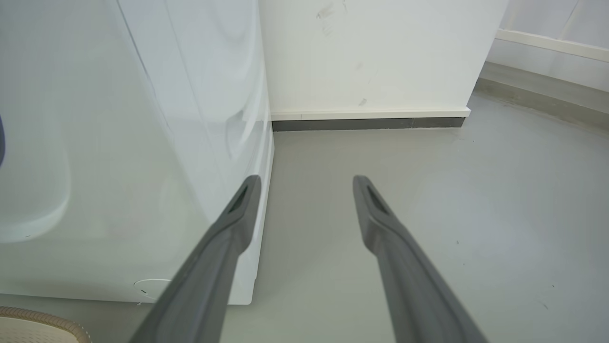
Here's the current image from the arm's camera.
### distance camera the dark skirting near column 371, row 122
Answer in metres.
Looks like 0.848 meters.

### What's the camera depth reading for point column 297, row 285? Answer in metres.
It's roughly 0.461 meters from the lens.

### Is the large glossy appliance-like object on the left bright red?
No, it's white.

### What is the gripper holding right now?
Nothing.

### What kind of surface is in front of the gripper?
A smooth grey floor.

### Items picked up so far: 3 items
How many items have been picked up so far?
3 items

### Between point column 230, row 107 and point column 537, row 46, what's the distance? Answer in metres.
It's about 1.468 meters.

